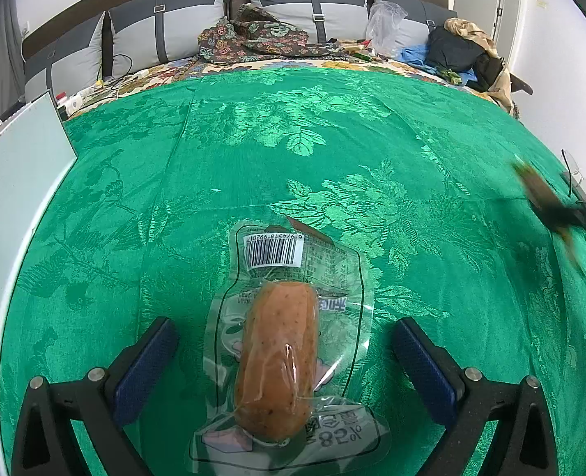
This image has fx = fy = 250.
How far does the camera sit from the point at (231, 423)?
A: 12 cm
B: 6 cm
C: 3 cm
B
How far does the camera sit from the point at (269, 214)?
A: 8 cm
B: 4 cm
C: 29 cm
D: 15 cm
D
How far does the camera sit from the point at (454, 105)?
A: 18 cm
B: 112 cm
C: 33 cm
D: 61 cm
C
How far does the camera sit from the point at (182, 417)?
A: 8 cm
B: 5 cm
A
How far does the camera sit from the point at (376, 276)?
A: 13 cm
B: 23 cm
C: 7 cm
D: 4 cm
A
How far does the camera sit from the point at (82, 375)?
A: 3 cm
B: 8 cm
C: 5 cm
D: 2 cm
B
